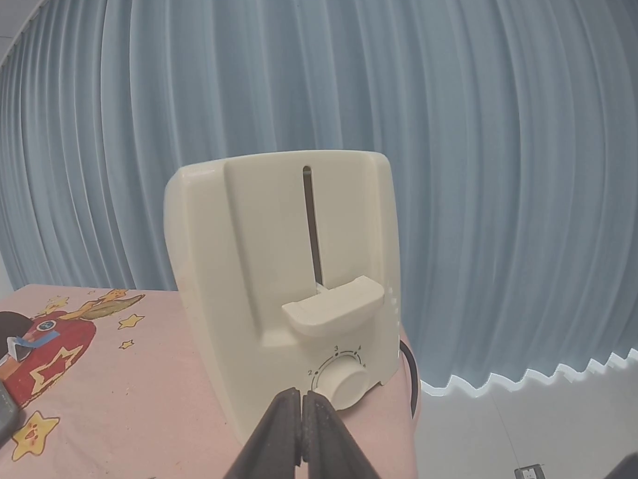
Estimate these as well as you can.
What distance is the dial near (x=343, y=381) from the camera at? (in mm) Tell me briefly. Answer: Along the camera's viewing axis, the dial near (x=343, y=381) is 120 mm out.
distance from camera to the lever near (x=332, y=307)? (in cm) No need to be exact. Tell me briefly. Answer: The lever near (x=332, y=307) has a depth from the camera of 11 cm.
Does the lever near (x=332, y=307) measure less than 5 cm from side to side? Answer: yes
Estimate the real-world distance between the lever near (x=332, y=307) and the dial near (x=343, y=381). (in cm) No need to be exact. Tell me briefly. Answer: As the crow flies, the lever near (x=332, y=307) to the dial near (x=343, y=381) is 5 cm.
